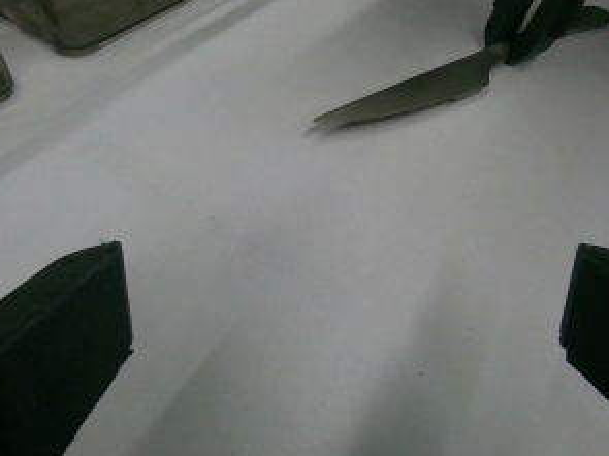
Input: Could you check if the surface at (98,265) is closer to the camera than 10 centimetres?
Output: Yes
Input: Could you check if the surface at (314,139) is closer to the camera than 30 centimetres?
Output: Yes
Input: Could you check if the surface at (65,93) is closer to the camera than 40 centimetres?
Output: Yes
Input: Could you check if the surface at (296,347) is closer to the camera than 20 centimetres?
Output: Yes
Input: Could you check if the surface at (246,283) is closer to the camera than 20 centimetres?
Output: Yes
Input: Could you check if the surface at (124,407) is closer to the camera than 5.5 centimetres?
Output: No
